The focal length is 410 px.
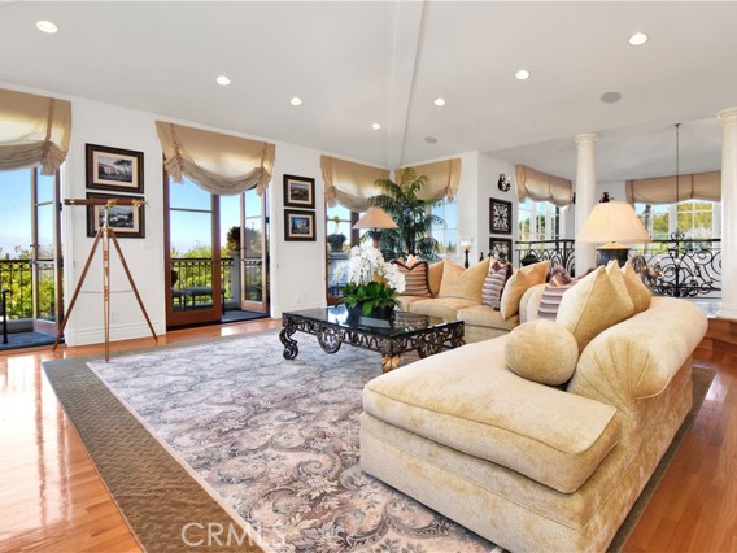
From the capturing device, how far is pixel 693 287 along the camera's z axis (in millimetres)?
6867

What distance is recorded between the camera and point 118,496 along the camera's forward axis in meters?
1.75

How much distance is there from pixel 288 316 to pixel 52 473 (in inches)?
84.3

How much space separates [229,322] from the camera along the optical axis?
6.28 m

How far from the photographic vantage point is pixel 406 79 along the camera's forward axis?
5.10 metres

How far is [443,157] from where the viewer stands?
24.8 feet

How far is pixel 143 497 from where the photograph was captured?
174 centimetres

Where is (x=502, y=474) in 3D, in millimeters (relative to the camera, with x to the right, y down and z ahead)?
(444, 652, 1355)

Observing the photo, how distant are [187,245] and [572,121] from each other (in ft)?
18.8

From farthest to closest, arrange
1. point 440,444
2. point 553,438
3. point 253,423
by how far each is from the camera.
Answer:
1. point 253,423
2. point 440,444
3. point 553,438

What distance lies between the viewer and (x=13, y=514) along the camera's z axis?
1670mm

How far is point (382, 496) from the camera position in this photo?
5.62 feet

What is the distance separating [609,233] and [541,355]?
2000mm

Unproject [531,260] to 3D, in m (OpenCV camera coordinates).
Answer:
(3.07, -0.31, 7.72)

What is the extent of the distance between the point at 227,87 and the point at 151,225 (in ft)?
6.61

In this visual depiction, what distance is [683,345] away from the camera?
1.57 metres

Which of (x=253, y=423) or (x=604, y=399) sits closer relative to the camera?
(x=604, y=399)

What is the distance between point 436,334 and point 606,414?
1.86 metres

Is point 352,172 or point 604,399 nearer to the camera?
point 604,399

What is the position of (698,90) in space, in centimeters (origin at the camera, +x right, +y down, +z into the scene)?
(372, -210, 457)

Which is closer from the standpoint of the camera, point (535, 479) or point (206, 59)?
point (535, 479)

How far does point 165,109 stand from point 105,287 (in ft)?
8.25

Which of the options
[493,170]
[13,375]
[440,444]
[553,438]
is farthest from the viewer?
[493,170]
